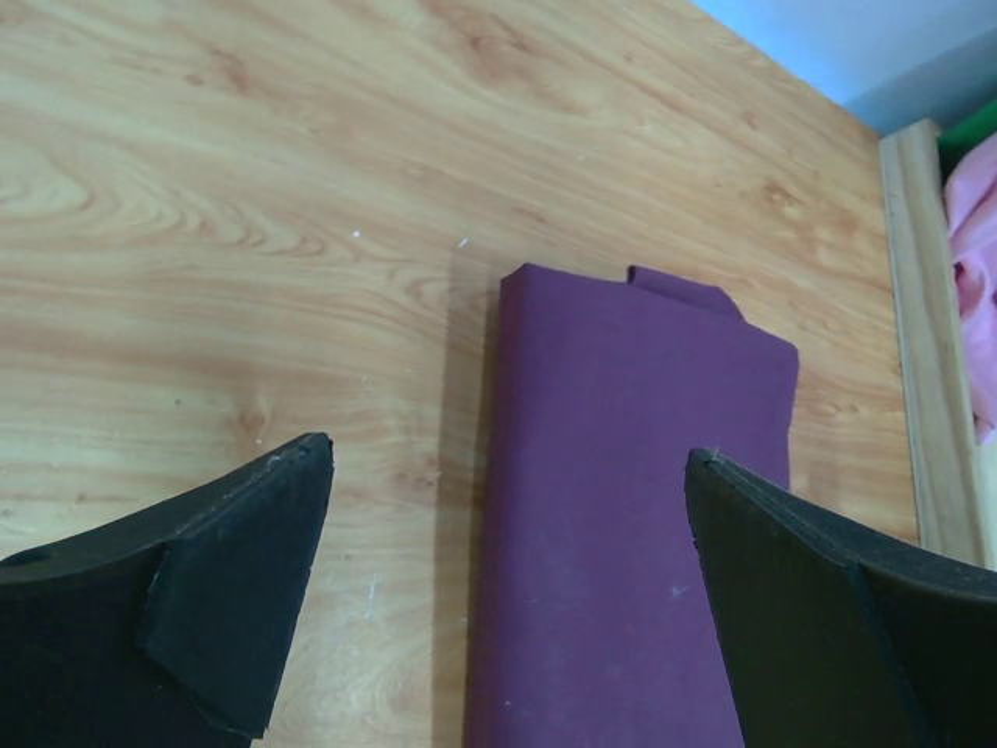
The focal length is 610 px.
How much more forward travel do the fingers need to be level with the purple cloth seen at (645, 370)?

13.1 centimetres

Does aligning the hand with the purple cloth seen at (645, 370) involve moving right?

yes

